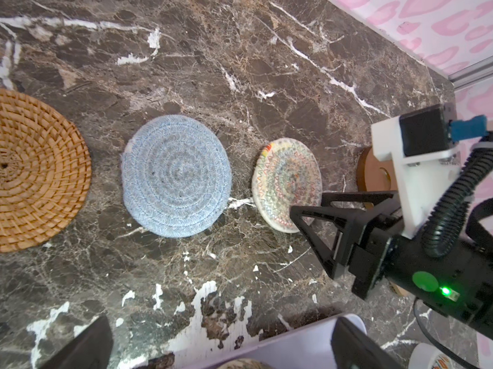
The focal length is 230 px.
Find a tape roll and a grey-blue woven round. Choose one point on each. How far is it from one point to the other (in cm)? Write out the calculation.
Tape roll: pixel (430, 365), depth ≈ 34.1 cm
Grey-blue woven round: pixel (175, 166), depth ≈ 20.8 cm
Difference across the image ≈ 44.7 cm
Depth difference = 34.1 - 20.8 = 13.3 cm
Distance = √(difference across the image² + depth difference²) = √(44.7² + 13.3²) = 46.6 cm
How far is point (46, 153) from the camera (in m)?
0.167
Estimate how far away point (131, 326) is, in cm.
18.7
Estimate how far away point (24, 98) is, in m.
0.163
